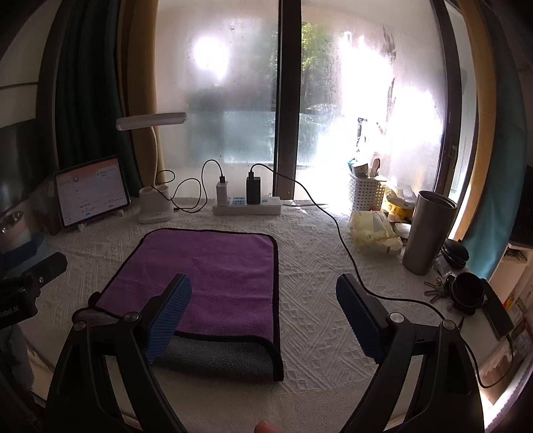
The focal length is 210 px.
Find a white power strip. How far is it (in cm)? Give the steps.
Location: (270, 205)
Endpoints: (213, 206), (281, 205)
Size in pixels = √((281 - 213)² + (206 - 205)²) = 68 px
Actual size ≈ 18.5 cm
Depth = focal length × actual size / size in pixels = 210 × 18.5 / 68 = 57.1 cm
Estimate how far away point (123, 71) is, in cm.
38.2
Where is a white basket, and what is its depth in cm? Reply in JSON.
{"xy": [367, 193], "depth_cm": 51.0}
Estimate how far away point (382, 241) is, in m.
0.35
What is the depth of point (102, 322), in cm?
19.4
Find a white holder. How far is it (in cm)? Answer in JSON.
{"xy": [156, 205], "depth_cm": 51.8}
